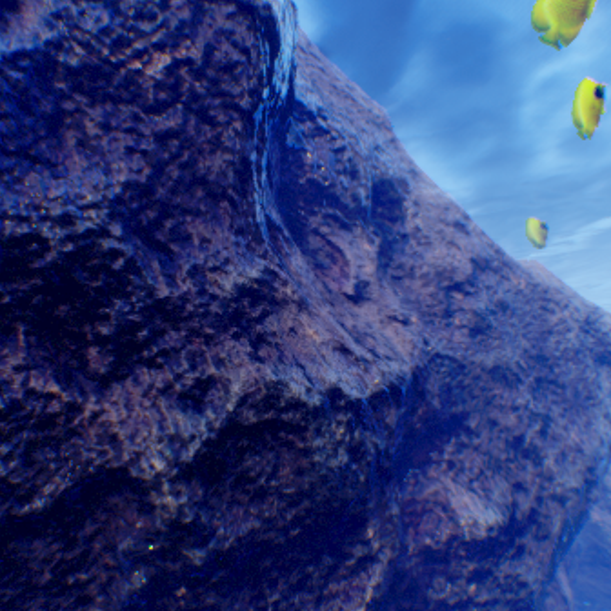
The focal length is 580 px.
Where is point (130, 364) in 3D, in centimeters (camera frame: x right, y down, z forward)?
(-94, 32, 306)

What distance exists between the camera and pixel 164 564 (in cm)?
315

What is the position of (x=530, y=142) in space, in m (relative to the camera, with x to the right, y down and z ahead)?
(6.01, -4.36, 16.16)

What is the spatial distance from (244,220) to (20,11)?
1.68m

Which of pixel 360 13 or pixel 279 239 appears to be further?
pixel 360 13

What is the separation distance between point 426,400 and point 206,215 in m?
2.48

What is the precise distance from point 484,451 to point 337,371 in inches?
98.1

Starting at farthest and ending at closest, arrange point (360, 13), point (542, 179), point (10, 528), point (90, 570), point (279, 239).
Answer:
point (542, 179) > point (360, 13) > point (279, 239) > point (90, 570) > point (10, 528)

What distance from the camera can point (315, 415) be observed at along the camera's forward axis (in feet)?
11.5

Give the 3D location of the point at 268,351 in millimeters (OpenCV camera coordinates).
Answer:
(-232, 284, 3499)

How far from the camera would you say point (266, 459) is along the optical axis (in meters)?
3.41

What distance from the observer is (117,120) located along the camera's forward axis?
130 inches

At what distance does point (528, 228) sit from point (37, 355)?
249 inches

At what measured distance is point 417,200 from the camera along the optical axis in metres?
6.04

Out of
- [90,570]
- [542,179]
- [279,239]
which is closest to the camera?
[90,570]

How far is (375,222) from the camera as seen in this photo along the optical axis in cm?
578

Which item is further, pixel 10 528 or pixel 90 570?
pixel 90 570

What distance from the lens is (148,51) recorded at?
3.40 meters

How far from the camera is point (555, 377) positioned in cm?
644

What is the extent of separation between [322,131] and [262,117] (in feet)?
4.75

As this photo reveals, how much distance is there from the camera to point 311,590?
12.8ft

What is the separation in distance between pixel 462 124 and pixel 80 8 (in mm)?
12671
